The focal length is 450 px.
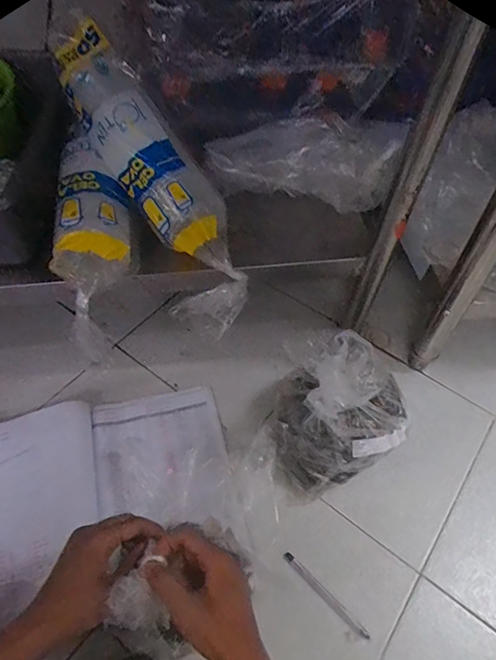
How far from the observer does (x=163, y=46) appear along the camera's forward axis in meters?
0.610

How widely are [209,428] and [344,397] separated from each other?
0.247m

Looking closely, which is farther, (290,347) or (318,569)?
(290,347)

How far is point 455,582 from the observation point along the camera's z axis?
0.607 meters

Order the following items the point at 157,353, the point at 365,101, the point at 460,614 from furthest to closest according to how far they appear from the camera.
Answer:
the point at 157,353
the point at 365,101
the point at 460,614

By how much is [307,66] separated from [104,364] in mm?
577

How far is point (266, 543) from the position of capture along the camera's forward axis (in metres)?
0.622

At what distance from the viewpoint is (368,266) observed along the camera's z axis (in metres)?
0.660

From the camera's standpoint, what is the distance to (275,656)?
1.737 ft

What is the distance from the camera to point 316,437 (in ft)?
2.029

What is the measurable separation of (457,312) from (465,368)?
0.604ft

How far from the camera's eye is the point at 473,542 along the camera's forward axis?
63.9 cm

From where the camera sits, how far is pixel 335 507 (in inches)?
25.77

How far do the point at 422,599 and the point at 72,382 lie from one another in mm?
616

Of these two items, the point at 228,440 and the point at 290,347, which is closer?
the point at 228,440

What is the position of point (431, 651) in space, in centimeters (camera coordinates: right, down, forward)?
(23.1, 40.4, 56.5)

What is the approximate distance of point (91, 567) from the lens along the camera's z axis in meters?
0.428

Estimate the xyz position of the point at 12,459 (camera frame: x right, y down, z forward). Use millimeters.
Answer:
(-343, 189, 655)

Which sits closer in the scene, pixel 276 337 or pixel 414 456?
pixel 414 456

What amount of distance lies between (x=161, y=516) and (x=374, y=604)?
307mm

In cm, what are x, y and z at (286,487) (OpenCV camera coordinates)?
(5.8, 23.7, 67.4)

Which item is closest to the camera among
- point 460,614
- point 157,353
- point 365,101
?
point 460,614

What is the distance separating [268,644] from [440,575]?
0.254 metres
